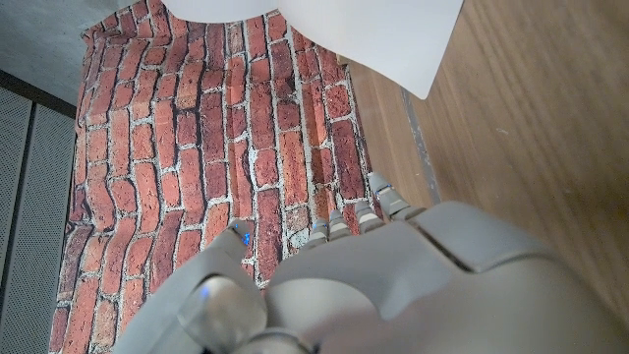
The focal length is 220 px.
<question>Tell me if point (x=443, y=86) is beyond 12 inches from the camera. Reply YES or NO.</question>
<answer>NO.</answer>
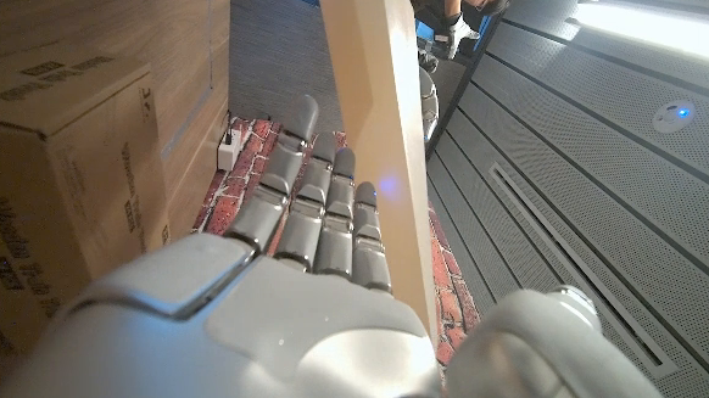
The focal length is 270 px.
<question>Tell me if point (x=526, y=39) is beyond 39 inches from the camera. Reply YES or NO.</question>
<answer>YES.</answer>
